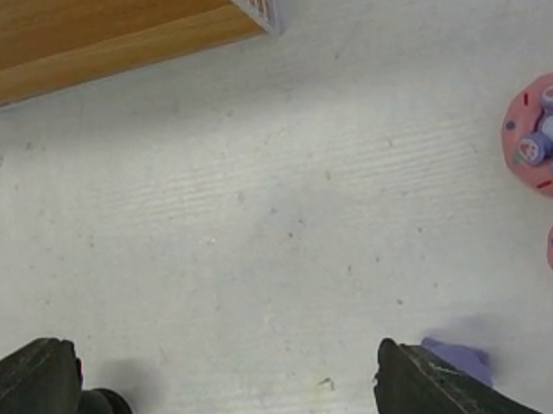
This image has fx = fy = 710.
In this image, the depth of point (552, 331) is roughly 14.7 in.
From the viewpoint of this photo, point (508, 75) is 15.2 in away.
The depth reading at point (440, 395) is 4.4 in.
